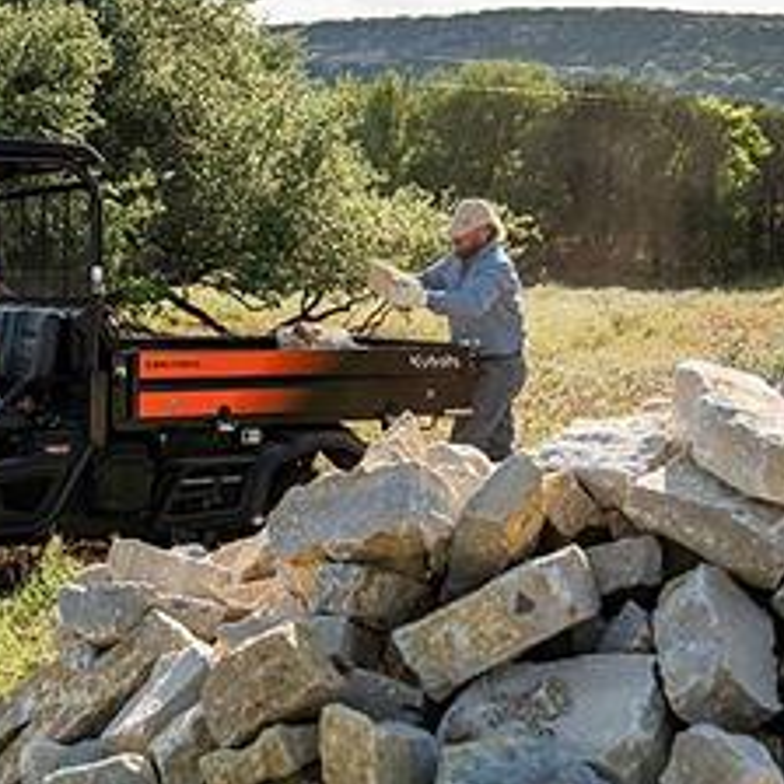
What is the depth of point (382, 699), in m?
4.238
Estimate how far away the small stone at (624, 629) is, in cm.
421.5
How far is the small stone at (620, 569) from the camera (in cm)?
438.3
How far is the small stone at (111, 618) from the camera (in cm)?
499.6
